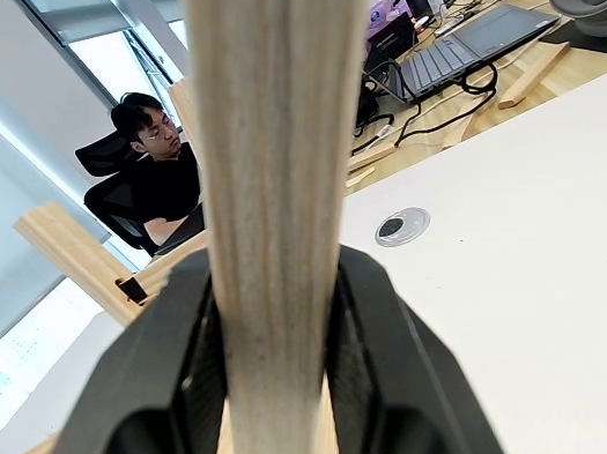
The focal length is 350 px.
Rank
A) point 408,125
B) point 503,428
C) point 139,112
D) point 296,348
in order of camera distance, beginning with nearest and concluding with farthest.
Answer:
point 296,348
point 503,428
point 408,125
point 139,112

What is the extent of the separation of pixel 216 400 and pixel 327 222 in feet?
0.14

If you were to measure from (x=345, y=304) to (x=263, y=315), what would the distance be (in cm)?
1.6

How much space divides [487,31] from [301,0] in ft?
2.71

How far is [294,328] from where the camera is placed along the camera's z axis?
7.1cm

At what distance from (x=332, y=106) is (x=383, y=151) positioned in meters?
0.53

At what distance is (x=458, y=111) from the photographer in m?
0.53

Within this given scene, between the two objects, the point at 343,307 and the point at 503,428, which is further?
the point at 503,428

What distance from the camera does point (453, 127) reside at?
1.591ft

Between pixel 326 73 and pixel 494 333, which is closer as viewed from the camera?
pixel 326 73

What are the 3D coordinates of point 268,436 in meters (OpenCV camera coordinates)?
(-0.009, 0.052, 0.088)

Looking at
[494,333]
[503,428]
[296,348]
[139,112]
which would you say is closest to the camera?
[296,348]

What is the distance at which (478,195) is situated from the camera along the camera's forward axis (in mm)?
343

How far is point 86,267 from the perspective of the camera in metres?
0.33

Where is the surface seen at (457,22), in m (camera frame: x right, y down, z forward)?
(0.399, -0.535, 0.952)

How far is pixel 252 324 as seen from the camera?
2.75 inches

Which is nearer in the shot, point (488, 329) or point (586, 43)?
point (488, 329)

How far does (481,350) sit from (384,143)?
40.8 cm

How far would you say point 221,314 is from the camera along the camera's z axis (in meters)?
0.07

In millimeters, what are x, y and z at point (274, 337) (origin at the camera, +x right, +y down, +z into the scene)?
(-6, 23, 72)

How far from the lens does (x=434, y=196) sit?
0.38 m

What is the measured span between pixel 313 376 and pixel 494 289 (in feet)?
0.72

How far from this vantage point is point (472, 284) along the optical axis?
0.27 metres
